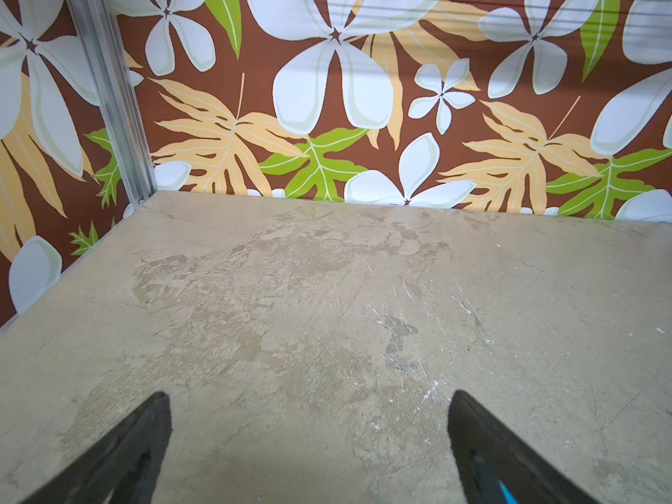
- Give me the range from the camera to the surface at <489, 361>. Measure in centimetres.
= 26.1
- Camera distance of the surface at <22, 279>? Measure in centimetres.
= 28.5
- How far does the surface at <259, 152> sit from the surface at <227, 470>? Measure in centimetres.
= 41.6
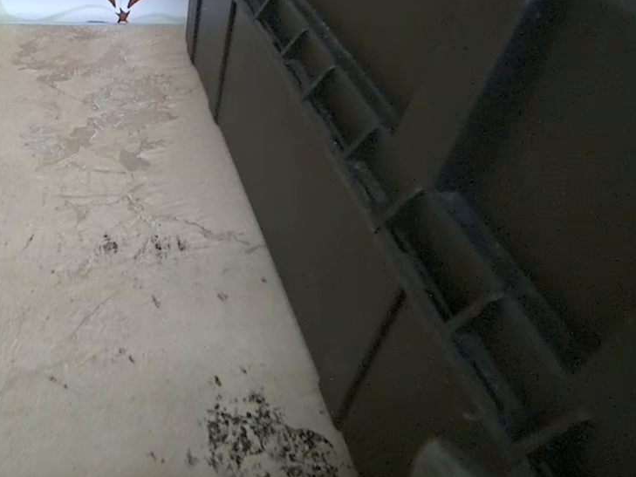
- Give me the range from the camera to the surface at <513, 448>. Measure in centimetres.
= 13.6
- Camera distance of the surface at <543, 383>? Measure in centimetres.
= 13.9
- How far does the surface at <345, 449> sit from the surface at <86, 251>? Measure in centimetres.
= 13.0
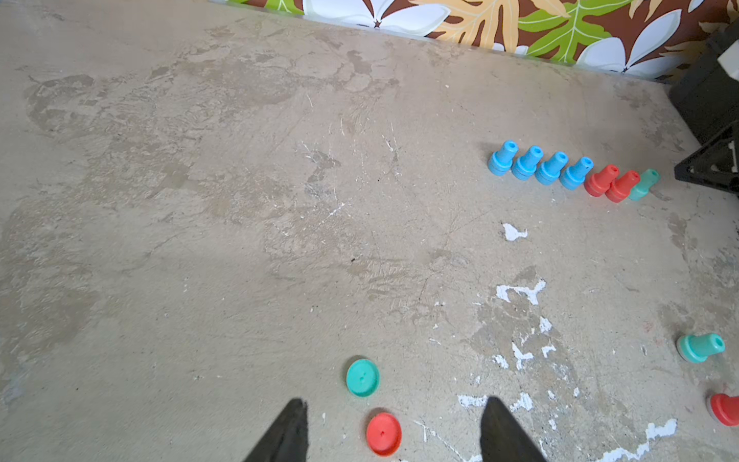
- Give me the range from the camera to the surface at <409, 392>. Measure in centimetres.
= 27.9
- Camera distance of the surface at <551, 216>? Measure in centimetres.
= 39.7
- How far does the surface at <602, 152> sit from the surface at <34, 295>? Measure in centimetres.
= 63.7
